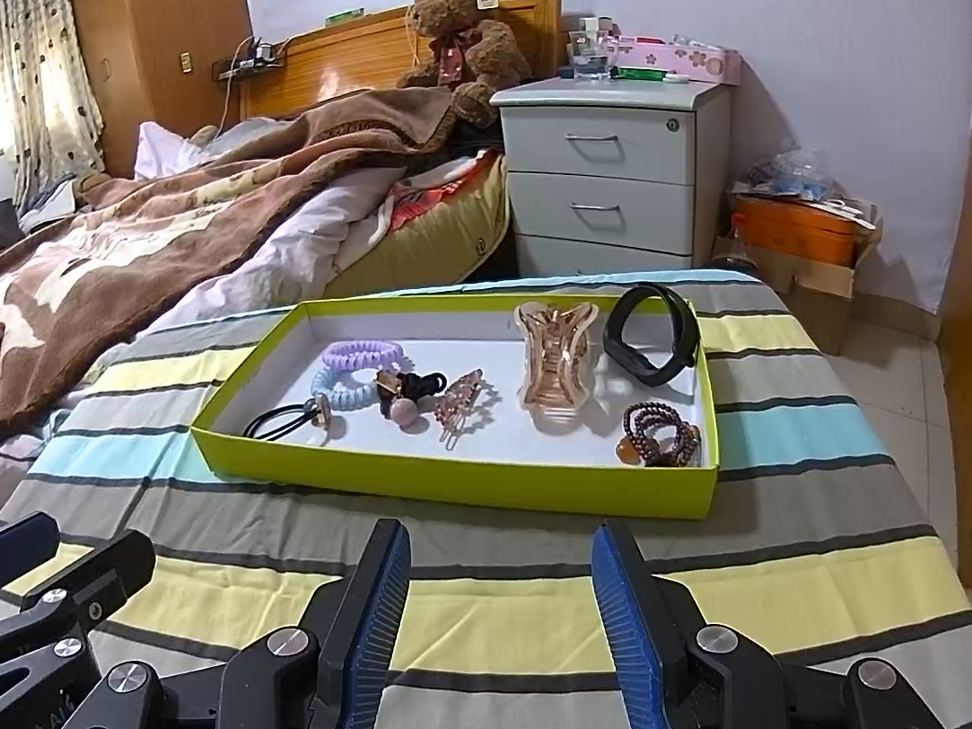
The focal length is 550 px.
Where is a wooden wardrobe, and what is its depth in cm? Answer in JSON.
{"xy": [139, 56], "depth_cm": 147.8}
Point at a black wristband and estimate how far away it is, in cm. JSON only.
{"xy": [682, 319], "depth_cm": 29.4}
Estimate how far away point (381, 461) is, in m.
0.251
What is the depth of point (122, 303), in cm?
65.2
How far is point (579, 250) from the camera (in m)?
1.097
